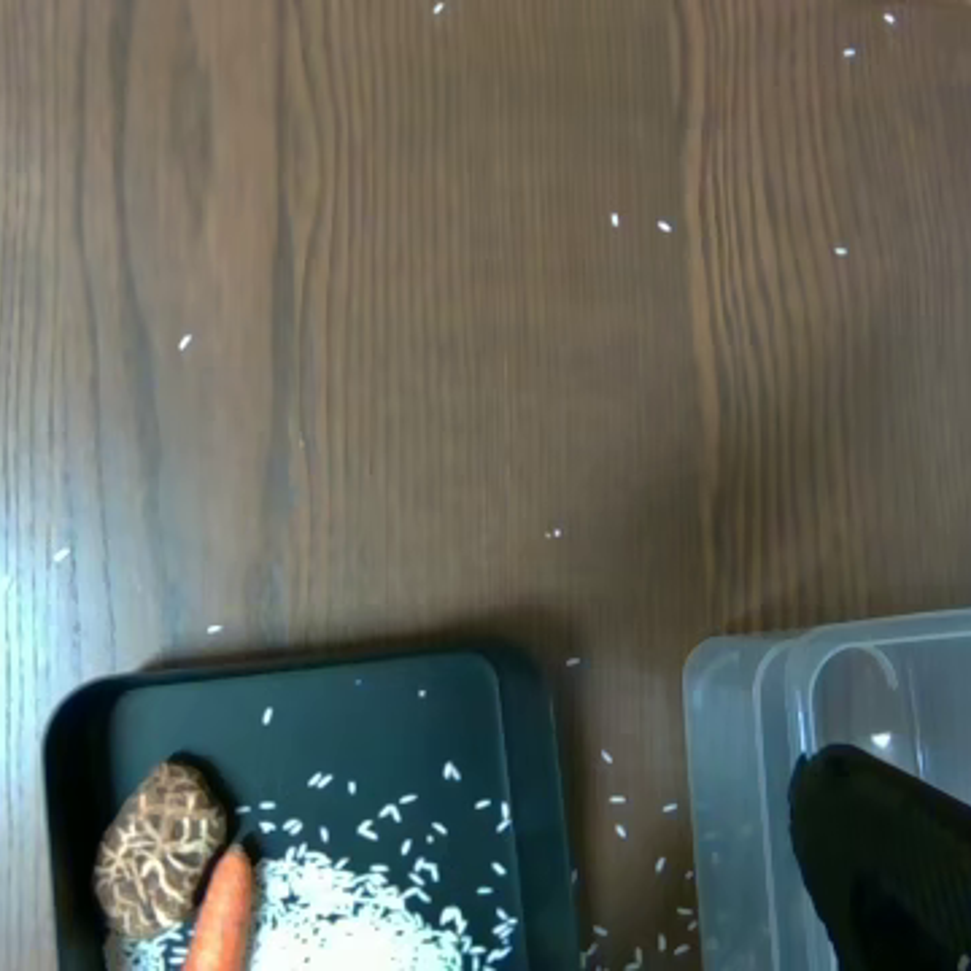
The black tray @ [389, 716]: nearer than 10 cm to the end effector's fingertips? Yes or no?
no
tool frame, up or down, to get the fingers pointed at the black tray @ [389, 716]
down
